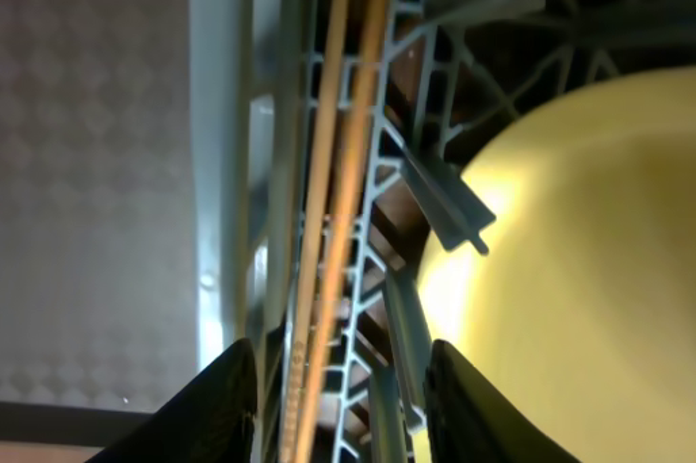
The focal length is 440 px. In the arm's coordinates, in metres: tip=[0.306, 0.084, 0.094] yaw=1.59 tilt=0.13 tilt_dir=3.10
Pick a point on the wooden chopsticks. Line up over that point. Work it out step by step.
Wooden chopsticks: at (341, 179)
Going straight down, the gripper lands at: (336, 235)
Error right in the image ≈ 0.002 m
Error up in the image ≈ 0.024 m
Image right, in the arm's axes = (cos(yaw), sin(yaw)) = (cos(1.59), sin(1.59)) = (-0.019, 1.000)
Image up, in the arm's axes = (-sin(yaw), cos(yaw)) = (-1.000, -0.019)
Move = error right × image right + error up × image up = 0.002 × (-0.019, 1.000) + 0.024 × (-1.000, -0.019) = (-0.024, 0.002) m
Goal = tip + move = (0.306, 0.084) + (-0.024, 0.002) = (0.282, 0.086) m
Distance to move = √((-0.024)² + 0.002²) = 0.024 m
Lined up already (within 0.02 m)? 0.024 ≥ 0.02, so no
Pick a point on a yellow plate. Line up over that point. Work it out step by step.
Yellow plate: at (612, 248)
Going straight down, the gripper lands at: (336, 235)
Error right in the image ≈ 0.117 m
Error up in the image ≈ -0.006 m
Image right, in the arm's axes = (cos(yaw), sin(yaw)) = (cos(1.59), sin(1.59)) = (-0.019, 1.000)
Image up, in the arm's axes = (-sin(yaw), cos(yaw)) = (-1.000, -0.019)
Move = error right × image right + error up × image up = 0.117 × (-0.019, 1.000) + (-0.006) × (-1.000, -0.019) = (0.004, 0.117) m
Goal = tip + move = (0.306, 0.084) + (0.004, 0.117) = (0.310, 0.201) m
Distance to move = √(0.004² + 0.117²) = 0.117 m
Lined up already (within 0.02 m)? 0.117 ≥ 0.02, so no
